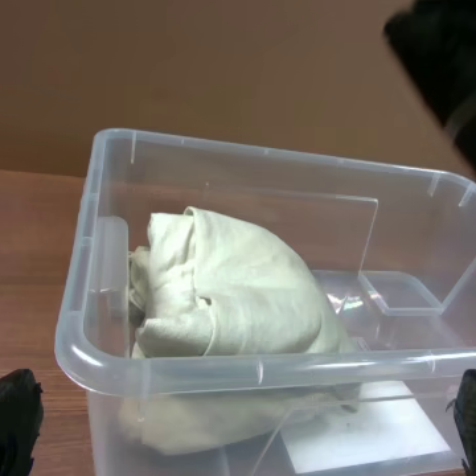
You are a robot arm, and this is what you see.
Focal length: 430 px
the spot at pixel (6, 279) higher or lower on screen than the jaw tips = higher
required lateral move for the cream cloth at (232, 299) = left
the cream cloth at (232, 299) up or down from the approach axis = down
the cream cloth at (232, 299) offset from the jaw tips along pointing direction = 15 centimetres
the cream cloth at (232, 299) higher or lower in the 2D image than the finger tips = higher
